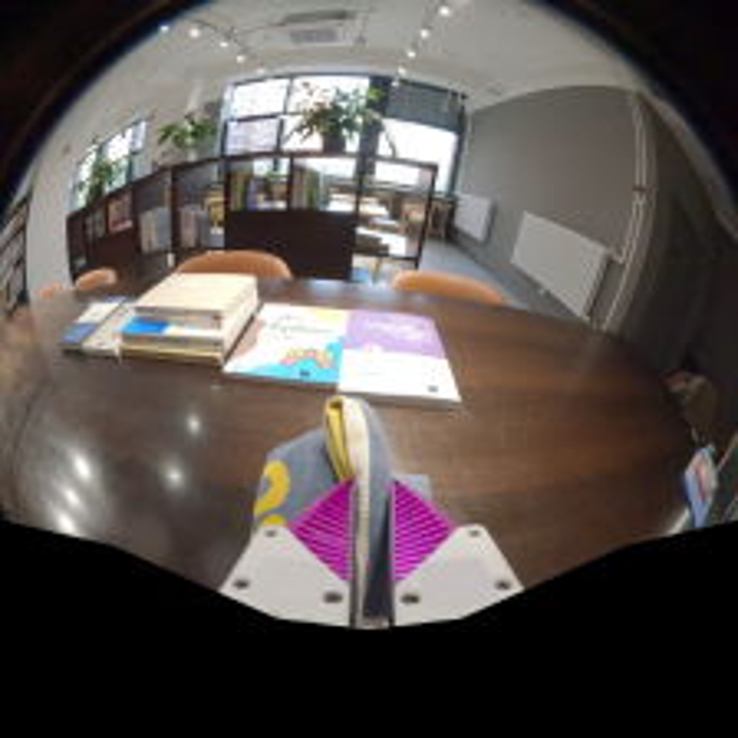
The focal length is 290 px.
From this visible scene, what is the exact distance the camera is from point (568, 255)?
2048 millimetres

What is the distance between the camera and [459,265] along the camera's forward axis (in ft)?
13.31

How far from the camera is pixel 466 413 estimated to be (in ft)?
1.42

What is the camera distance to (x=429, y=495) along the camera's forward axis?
0.29 metres

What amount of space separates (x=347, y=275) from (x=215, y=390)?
1.27 m

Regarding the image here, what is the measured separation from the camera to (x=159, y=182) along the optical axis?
1296 millimetres

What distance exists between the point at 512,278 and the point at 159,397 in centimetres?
381.9

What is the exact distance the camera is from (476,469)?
0.35 metres

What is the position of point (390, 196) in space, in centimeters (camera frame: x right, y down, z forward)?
(39.7, -328.5, 480.4)

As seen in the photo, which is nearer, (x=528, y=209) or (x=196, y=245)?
(x=196, y=245)

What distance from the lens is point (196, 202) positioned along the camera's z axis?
4.794 feet

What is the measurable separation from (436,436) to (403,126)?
6.08 meters

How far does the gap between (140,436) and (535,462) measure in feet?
1.90

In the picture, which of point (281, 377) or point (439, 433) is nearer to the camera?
point (439, 433)

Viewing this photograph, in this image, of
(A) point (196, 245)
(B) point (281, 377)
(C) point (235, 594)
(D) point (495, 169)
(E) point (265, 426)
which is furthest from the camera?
(D) point (495, 169)

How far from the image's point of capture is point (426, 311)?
703mm

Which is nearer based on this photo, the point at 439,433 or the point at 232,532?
the point at 232,532

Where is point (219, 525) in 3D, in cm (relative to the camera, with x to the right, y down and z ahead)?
(-16.1, 16.8, 24.2)

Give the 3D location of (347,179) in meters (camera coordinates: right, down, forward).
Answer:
(-0.431, -3.695, 4.771)

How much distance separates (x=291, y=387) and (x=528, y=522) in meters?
0.39

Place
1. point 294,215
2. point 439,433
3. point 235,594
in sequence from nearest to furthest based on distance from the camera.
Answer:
point 235,594 < point 439,433 < point 294,215

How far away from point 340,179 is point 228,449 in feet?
19.18

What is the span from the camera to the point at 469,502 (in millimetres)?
308
